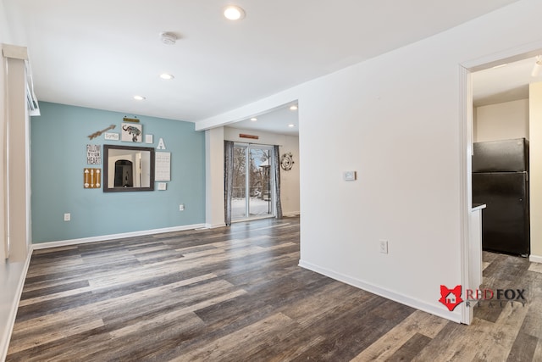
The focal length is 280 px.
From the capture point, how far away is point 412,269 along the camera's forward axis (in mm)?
2438

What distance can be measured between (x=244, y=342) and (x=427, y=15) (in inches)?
105

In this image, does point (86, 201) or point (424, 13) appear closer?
point (424, 13)

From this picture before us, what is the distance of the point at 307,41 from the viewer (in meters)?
2.45

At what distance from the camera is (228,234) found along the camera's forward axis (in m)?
5.51

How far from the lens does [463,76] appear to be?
2.12 m

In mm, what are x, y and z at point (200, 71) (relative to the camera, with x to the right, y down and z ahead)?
(-799, -1235, 3133)

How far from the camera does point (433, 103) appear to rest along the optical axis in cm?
229

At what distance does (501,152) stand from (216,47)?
4.26m

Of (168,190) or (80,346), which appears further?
(168,190)

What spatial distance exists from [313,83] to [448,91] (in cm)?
149

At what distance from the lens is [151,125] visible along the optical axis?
548 cm

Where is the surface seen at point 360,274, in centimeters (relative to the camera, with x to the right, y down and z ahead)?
(91, 95, 284)

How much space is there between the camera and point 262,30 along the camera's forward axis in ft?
7.40

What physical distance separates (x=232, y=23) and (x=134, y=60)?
4.21ft

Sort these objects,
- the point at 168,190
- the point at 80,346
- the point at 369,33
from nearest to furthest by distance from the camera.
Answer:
the point at 80,346 < the point at 369,33 < the point at 168,190

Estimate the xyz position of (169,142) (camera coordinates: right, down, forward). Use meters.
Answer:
(-2.09, -0.79, 5.72)

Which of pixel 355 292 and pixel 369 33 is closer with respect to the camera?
pixel 369 33

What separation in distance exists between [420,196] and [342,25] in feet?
5.06

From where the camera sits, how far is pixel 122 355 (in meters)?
1.77

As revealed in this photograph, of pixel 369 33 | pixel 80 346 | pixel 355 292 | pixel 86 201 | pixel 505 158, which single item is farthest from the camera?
pixel 86 201

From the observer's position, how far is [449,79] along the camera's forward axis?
219 centimetres

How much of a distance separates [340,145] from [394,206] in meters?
0.85
